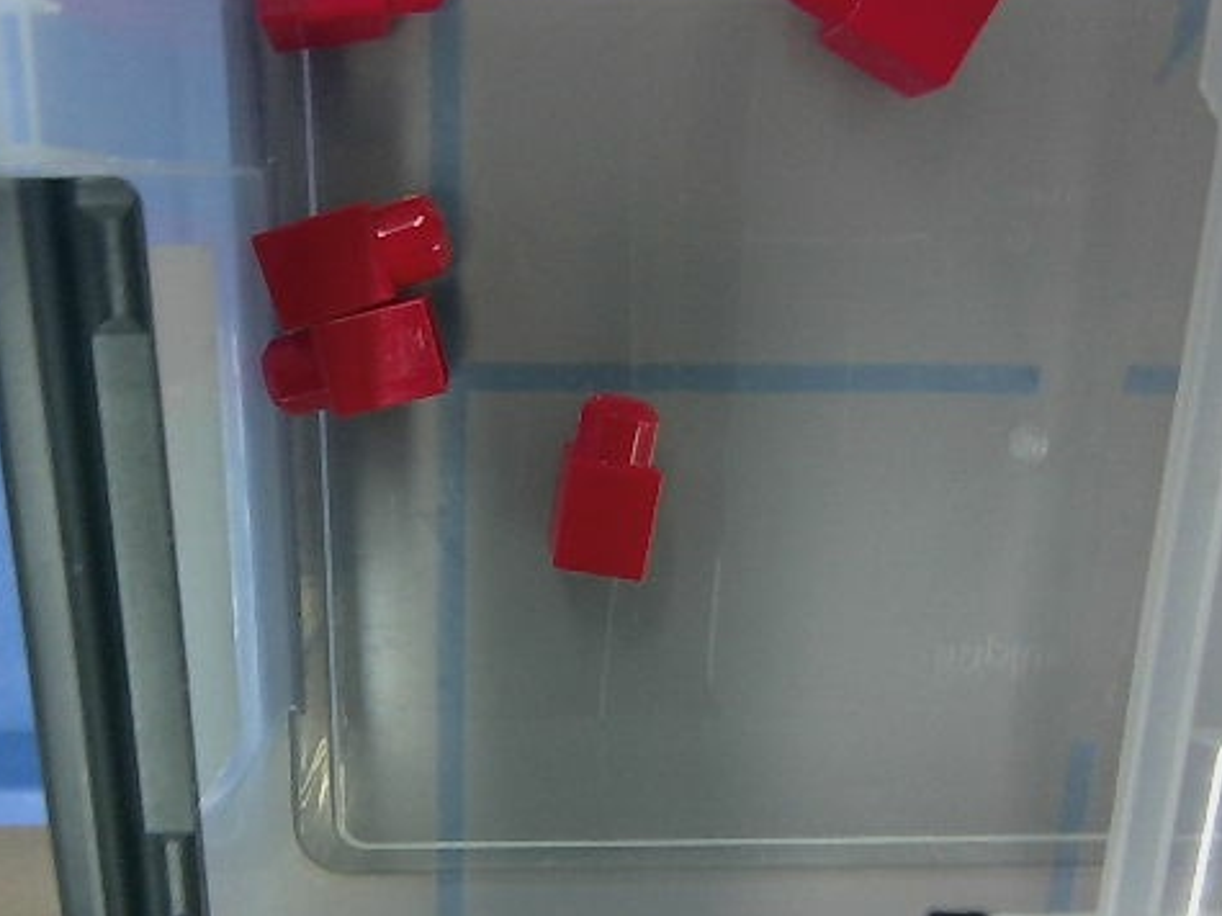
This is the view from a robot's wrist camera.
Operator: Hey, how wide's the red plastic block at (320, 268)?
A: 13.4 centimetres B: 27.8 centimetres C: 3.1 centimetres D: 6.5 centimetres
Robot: C
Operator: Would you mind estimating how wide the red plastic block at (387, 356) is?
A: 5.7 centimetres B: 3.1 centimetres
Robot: B
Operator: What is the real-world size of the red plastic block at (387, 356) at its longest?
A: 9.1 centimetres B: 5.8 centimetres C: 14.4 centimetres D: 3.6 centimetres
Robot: B
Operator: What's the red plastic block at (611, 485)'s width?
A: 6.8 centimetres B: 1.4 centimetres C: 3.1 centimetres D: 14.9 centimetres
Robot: C
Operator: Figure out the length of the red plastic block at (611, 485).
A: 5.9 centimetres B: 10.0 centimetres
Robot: A
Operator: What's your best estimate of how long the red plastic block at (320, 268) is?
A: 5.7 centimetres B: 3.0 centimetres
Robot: A
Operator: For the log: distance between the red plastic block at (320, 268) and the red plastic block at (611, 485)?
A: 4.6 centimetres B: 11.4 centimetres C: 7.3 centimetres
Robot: B
